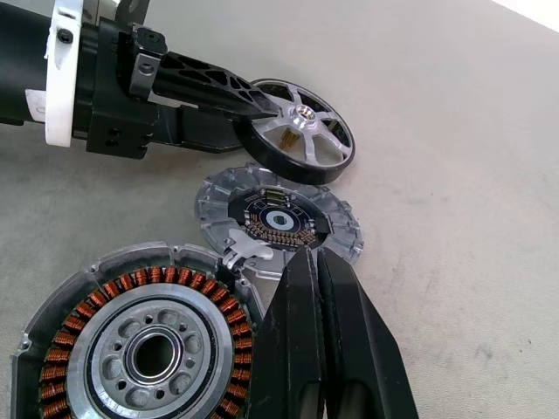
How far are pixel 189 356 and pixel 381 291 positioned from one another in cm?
10.6

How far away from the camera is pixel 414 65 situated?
0.367m

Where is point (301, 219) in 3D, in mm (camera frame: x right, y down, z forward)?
(15, 5, 193)

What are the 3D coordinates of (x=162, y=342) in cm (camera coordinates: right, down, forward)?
(-4.4, 5.2, 13.5)

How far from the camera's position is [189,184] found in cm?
20.8

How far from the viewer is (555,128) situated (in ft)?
1.098

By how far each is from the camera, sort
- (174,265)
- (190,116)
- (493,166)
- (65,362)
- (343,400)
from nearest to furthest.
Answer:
(343,400) → (65,362) → (174,265) → (190,116) → (493,166)

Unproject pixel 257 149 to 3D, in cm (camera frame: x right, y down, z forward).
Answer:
(-1.1, -3.7, 20.7)

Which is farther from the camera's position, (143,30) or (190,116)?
(190,116)

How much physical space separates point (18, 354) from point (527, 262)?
0.269 metres

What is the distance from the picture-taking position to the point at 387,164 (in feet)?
0.829

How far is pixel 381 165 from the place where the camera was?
252 mm

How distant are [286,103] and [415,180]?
107 millimetres

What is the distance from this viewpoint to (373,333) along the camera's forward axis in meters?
0.068

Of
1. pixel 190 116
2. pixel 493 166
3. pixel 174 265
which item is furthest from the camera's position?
pixel 493 166

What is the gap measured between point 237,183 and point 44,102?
9.7 cm

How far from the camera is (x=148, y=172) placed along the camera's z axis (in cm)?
20.6

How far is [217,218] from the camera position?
0.167 meters

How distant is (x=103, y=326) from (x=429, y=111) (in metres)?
0.306

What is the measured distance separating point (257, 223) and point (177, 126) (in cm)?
8.4

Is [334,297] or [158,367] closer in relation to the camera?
[334,297]

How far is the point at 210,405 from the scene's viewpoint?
0.121 m

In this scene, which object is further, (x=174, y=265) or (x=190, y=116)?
(x=190, y=116)
